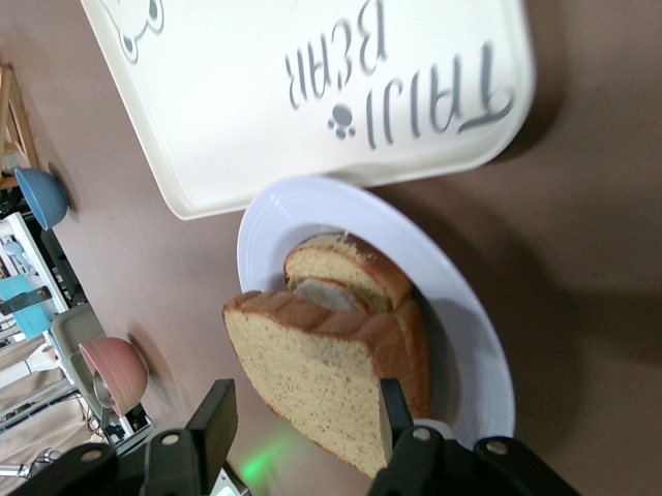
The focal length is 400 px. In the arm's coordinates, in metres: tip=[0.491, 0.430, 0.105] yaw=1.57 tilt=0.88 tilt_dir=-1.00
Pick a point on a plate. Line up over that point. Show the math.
Plate: at (472, 398)
Going straight down, the gripper lands at: (352, 358)
Error right in the image ≈ 0.041 m
Error up in the image ≈ -0.032 m
Image right, in the arm's axes = (cos(yaw), sin(yaw)) = (cos(1.57), sin(1.57)) = (0.001, 1.000)
Image up, in the arm's axes = (-sin(yaw), cos(yaw)) = (-1.000, 0.001)
Move = error right × image right + error up × image up = 0.041 × (0.001, 1.000) + (-0.032) × (-1.000, 0.001) = (0.032, 0.041) m
New position = tip + move = (0.491, 0.430) + (0.032, 0.041) = (0.523, 0.471) m
Length of the move = √(0.032² + 0.041²) = 0.052 m
Lined up before the move (within 0.02 m)? 0.052 ≥ 0.02, so no
